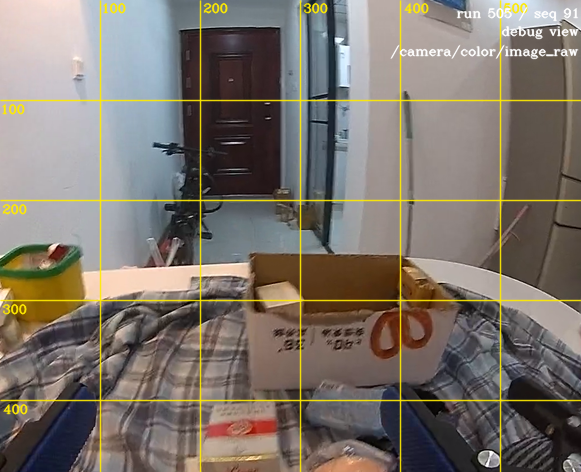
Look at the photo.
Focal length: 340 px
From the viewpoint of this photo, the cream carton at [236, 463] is 0.6 ft away.
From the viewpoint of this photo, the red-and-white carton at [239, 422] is 0.8 ft away.
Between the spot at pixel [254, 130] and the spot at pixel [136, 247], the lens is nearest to the spot at pixel [136, 247].
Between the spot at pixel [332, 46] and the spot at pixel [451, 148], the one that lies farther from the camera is the spot at pixel [332, 46].
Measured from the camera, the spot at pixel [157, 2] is 7.7 ft away.
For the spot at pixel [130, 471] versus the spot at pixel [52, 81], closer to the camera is the spot at pixel [130, 471].
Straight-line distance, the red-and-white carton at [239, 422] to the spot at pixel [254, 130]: 13.7 ft.
